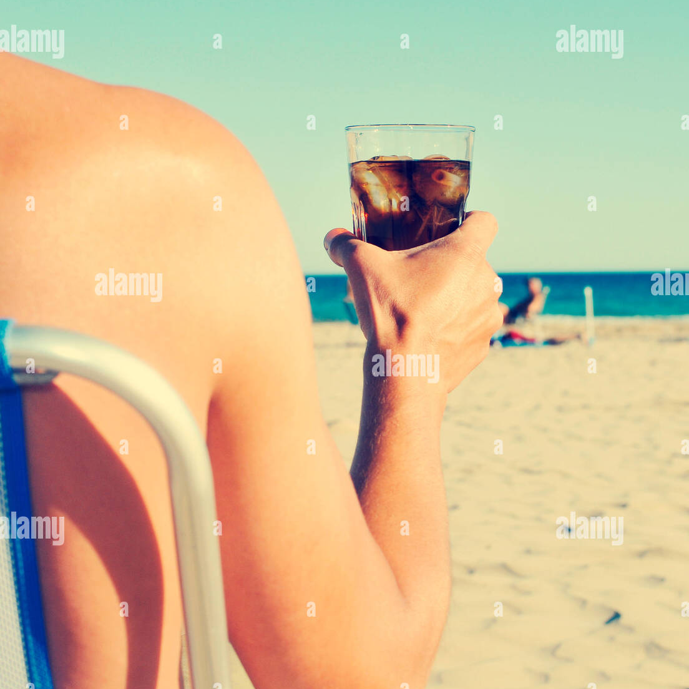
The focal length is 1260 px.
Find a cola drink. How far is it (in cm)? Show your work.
Pixel: (407, 199)
Edges: (352, 208), (469, 188)
Apparent size = √((469 − 352)² + (208 − 188)²) = 119 px
Actual size ≈ 7.7 cm
Distance = focal length × actual size ÷ apparent size = 1260 × 7.7 ÷ 119 = 81.5 cm
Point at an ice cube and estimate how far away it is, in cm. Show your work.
Pixel: (384, 188)
Edges: (358, 170), (401, 200)
Apparent size = √((401 − 358)² + (200 − 170)²) = 52 px
Actual size ≈ 3.4 cm
Distance = focal length × actual size ÷ apparent size = 1260 × 3.4 ÷ 52 = 82.4 cm
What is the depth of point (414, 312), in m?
0.674
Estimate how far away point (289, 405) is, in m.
0.562
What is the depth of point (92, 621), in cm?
54.8
